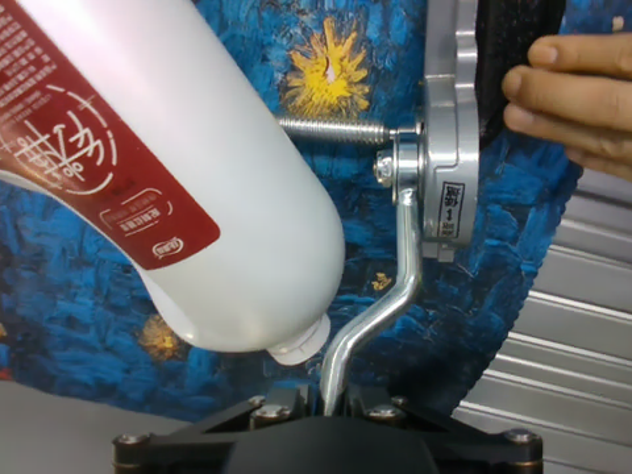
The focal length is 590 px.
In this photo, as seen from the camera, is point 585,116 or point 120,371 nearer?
point 585,116

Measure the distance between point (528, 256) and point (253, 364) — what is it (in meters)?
0.217

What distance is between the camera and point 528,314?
39.1 centimetres

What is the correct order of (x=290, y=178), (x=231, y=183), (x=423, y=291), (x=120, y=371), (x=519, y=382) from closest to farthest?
(x=231, y=183), (x=290, y=178), (x=423, y=291), (x=519, y=382), (x=120, y=371)

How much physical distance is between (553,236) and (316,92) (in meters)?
0.163

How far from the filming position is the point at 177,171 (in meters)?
0.229

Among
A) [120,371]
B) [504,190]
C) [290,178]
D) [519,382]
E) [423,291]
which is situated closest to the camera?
[290,178]

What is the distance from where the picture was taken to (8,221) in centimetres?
40.2

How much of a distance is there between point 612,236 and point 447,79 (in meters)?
0.157

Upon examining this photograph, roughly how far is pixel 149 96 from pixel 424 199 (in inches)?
4.67

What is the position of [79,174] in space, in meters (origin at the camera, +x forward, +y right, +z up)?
(0.228, -0.089, 0.024)

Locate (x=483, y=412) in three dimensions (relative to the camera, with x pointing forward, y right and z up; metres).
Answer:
(0.454, 0.128, -0.134)

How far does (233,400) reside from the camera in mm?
479

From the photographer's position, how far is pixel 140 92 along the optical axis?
0.217 m

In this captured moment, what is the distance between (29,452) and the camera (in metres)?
0.609

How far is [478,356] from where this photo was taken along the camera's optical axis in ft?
1.297

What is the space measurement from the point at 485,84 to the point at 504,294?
5.80 inches

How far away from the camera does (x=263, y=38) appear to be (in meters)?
0.304

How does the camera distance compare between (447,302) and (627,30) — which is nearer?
(627,30)

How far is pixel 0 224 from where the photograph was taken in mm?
404

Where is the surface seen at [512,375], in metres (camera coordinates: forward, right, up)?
(0.428, 0.142, -0.100)

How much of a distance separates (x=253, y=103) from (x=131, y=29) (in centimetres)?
6.0

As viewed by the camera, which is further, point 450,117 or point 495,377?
point 495,377
